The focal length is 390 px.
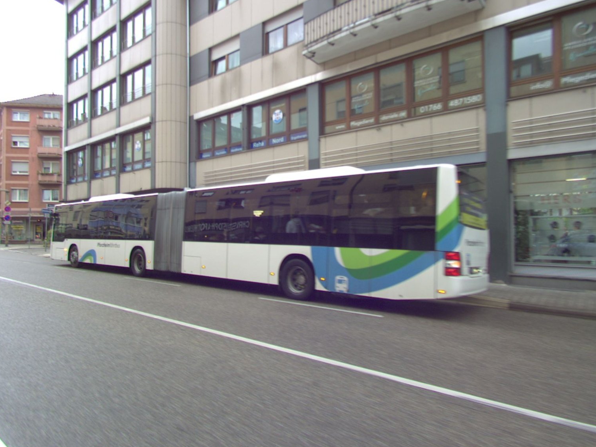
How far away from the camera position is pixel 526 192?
439 inches

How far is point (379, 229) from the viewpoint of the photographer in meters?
8.02

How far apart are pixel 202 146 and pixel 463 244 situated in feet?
48.6

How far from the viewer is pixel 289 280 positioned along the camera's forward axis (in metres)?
9.02

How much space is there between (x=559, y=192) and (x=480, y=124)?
263 cm

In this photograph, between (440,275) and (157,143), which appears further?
(157,143)

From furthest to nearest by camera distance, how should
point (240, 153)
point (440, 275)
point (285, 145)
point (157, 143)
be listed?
point (157, 143) → point (240, 153) → point (285, 145) → point (440, 275)

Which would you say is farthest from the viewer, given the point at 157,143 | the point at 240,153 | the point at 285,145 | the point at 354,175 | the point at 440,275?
the point at 157,143

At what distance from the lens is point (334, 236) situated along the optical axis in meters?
8.35

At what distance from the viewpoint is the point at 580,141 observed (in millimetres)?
10176

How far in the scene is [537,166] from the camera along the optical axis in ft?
36.2

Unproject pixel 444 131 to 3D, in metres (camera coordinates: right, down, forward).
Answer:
(4.28, -2.63, 11.98)

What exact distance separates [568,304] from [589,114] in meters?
4.66

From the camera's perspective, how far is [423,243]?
716 cm

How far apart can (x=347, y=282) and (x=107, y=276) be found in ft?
30.3

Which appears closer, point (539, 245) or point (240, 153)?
point (539, 245)

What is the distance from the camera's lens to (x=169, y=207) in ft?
39.6

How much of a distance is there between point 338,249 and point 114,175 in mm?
18461

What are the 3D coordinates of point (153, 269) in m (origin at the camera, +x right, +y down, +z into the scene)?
(-4.60, 1.44, 12.18)

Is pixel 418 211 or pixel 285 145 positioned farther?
pixel 285 145

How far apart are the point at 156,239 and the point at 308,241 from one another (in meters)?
5.98

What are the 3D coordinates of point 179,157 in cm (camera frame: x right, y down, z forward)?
(-589, -320, 1905)

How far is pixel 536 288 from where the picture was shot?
33.6 feet
